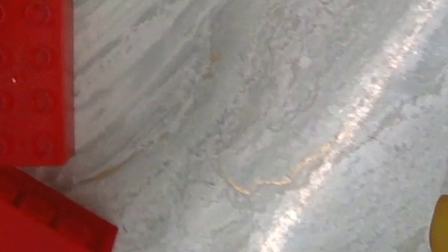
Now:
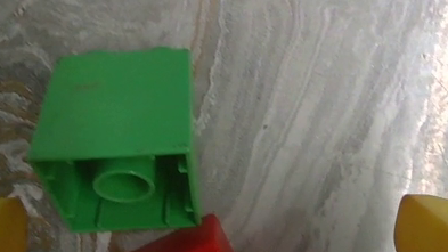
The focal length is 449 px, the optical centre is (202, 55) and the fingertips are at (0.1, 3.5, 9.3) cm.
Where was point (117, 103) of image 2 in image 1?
out of view
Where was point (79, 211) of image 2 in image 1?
out of view
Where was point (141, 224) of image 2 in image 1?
out of view
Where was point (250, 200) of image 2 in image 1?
[97, 2]
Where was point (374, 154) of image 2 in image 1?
[180, 10]
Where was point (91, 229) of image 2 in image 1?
out of view
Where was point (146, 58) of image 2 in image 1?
out of view
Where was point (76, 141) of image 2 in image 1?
out of view
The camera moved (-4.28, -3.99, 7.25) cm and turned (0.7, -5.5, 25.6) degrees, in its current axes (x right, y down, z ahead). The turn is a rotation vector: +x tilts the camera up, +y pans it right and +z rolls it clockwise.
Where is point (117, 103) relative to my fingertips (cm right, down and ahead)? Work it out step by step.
Match in image 1: out of view, so can't triangulate
Estimated depth: about 9.3 cm
Right of the camera = (x - centre x) * depth / focal length = (117 - 202) * 9.3 / 449 = -1.8 cm
Down from the camera = (y - centre y) * depth / focal length = (103 - 55) * 9.3 / 449 = 1.0 cm
From the fingertips = (right, down, depth) - fingertips = (-1.8, 1.0, 9.3) - (0.1, 3.5, 9.3) = (-1.9, -2.5, 0.0) cm
Between the fingers? no
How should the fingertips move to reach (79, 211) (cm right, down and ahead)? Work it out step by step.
Match in image 1: out of view, so can't triangulate
Estimated depth: about 10.4 cm
Right of the camera = (x - centre x) * depth / focal length = (79 - 202) * 10.4 / 449 = -2.8 cm
Down from the camera = (y - centre y) * depth / focal length = (211 - 55) * 10.4 / 449 = 3.6 cm
From the fingertips = (right, down, depth) - fingertips = (-2.8, 3.6, 10.4) - (0.1, 3.5, 9.3) = (-2.9, 0.1, 1.1) cm
Between the fingers? maybe
